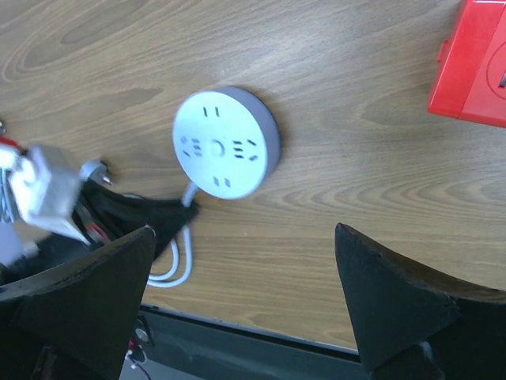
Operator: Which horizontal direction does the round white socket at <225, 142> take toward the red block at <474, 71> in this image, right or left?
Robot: right
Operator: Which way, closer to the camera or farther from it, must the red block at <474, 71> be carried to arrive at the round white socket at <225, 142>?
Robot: farther
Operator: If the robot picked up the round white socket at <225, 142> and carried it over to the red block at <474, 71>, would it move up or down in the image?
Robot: up
